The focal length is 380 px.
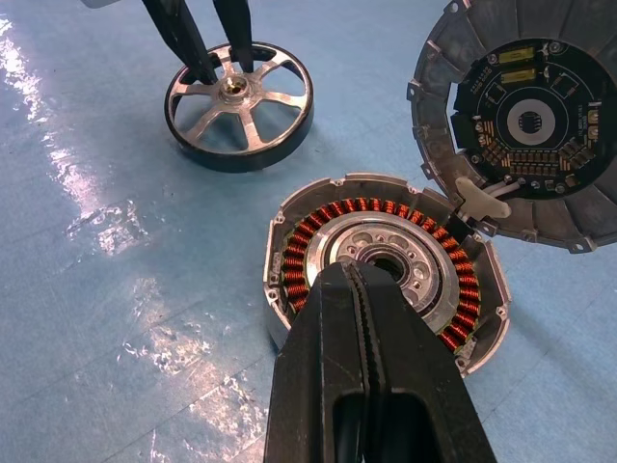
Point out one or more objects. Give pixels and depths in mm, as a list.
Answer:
- lid (526, 124): 131 mm
- motor housing (299, 261): 153 mm

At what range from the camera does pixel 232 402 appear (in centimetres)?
14.3

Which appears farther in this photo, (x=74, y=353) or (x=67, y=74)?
(x=67, y=74)

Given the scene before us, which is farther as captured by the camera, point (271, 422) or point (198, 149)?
point (198, 149)

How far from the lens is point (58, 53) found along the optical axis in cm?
27.6

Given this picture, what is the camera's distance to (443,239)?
0.554ft

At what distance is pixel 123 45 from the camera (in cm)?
29.1

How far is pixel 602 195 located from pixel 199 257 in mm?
158

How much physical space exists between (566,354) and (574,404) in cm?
2.2

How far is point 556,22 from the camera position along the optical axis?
111mm

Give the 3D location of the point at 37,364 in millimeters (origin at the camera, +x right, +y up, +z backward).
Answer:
(-102, -51, -144)

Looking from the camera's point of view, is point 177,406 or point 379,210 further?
point 379,210

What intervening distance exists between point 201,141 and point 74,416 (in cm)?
15.7

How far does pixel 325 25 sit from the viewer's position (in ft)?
1.15

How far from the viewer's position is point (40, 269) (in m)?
0.17

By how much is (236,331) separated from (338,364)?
0.10 metres

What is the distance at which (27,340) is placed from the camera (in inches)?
5.88

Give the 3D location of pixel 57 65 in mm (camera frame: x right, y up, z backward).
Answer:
(-174, 118, -267)
